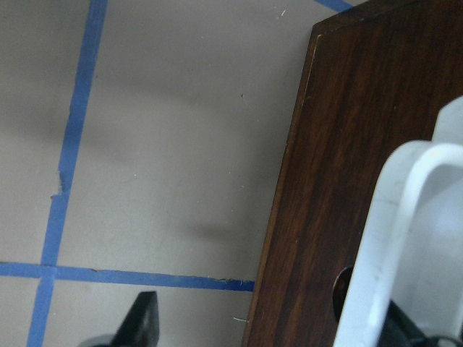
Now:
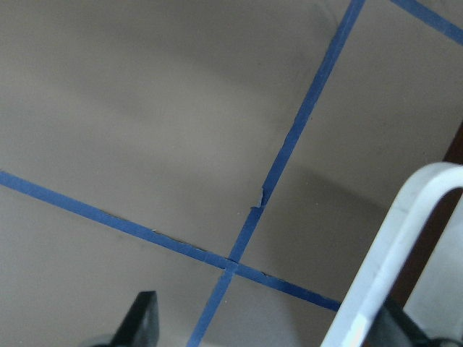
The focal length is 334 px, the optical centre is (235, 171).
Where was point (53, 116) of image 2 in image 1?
out of view
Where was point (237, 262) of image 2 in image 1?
[54, 265]
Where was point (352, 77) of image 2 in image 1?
[135, 20]
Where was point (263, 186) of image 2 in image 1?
[59, 168]
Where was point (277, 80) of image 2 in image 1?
[37, 35]
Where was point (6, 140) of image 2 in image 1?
out of view
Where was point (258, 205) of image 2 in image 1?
[60, 192]
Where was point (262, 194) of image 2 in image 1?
[60, 178]
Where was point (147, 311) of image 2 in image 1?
on the gripper
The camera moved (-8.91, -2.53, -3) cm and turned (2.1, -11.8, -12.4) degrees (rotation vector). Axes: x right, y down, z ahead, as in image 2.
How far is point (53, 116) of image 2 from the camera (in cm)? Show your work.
Match in image 1: out of view, so can't triangulate
Depth ≈ 24.1 cm
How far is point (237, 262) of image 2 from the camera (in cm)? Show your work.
Match in image 1: (54, 265)
Lens distortion: small
Corrected for the turn = (54, 265) rotated by (-2.1, 11.8, 12.4) degrees = (118, 238)
Parallax in x = 118 - 237 = -119 px
Pixels from centre = 118 - 235 = -117 px
Depth = (focal length * move right - pixels from centre * move ahead) / parallax = (334 * (-8.91) - (-117) * (-3)) / (-119) = (-2975.94 - 351) / (-119) = -3326.94 / (-119) = 28.0 cm
